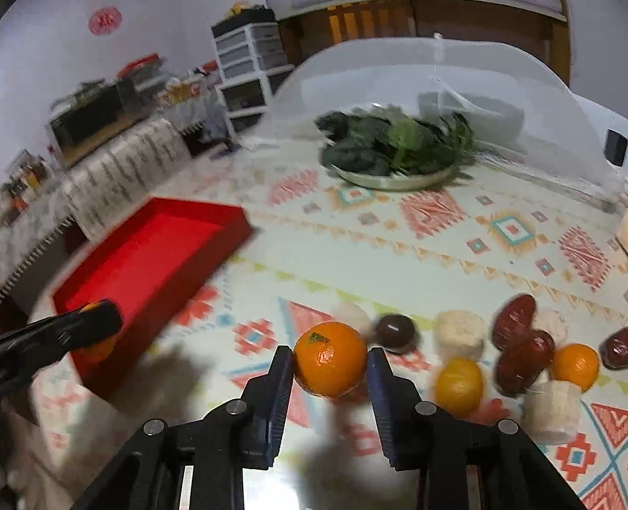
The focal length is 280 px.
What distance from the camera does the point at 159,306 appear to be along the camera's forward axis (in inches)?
8.46

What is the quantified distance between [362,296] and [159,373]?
0.177 meters

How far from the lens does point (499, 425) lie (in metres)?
0.058

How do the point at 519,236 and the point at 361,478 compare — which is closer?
the point at 361,478

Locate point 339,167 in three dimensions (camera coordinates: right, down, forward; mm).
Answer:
(30, -109, 335)

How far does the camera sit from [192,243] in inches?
12.31

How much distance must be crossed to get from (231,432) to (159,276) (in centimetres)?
26.5

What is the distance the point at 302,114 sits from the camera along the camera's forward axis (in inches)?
20.36

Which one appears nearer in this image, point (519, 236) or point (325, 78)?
point (519, 236)

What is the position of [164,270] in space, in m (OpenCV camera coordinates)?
(-0.171, 0.015, 0.287)

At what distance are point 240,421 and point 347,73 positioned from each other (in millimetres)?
579

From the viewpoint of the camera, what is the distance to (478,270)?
0.204 metres

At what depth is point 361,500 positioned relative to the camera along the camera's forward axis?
103 mm

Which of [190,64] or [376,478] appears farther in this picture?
[190,64]

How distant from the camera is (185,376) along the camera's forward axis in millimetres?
183

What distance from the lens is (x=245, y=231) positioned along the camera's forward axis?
29.0 cm

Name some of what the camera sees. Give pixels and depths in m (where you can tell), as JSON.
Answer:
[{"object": "clear mesh food cover", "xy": [422, 68]}, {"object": "orange", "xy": [330, 359], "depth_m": 0.108}, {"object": "dark round fruit", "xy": [395, 330], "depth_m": 0.157}]

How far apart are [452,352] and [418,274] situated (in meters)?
0.084
